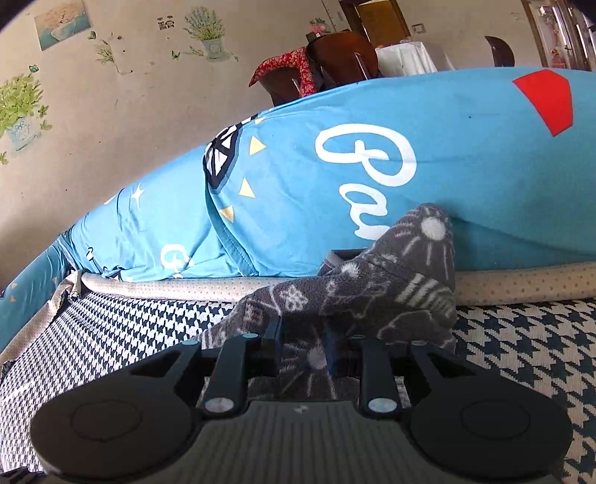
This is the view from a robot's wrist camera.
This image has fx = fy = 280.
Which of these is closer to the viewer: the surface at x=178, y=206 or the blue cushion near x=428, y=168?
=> blue cushion near x=428, y=168
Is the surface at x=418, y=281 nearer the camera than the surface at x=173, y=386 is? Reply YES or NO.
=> NO
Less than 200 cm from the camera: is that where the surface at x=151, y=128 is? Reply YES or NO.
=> YES
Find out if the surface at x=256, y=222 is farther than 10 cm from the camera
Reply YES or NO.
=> YES
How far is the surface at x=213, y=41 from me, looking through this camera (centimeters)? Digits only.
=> 127.4
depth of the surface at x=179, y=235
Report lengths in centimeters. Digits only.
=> 35.5
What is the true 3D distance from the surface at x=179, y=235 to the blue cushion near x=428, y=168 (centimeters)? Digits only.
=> 31.4
